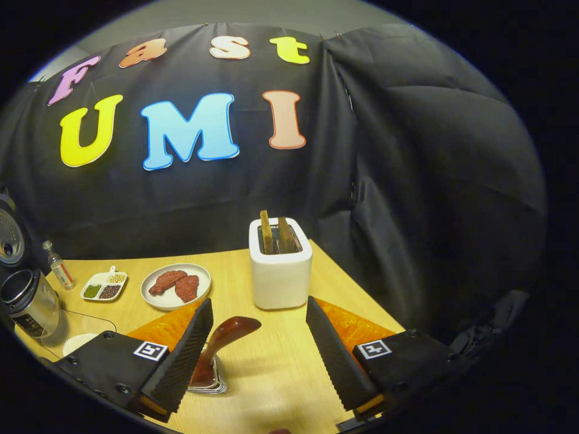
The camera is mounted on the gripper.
Seen from the camera, of the spot at pixel (107, 156) and the spot at pixel (303, 348) the further one is the spot at pixel (107, 156).
As far as I can tell, the spot at pixel (122, 191) is 0.494 metres from the camera.
Measured from the camera, the spot at pixel (333, 231) is 0.834 metres away.
The spot at pixel (165, 336) appears at a camera distance of 0.068 metres.
Along the optical axis, the spot at pixel (224, 129) lies beyond the spot at pixel (281, 322) by 0.254 metres.
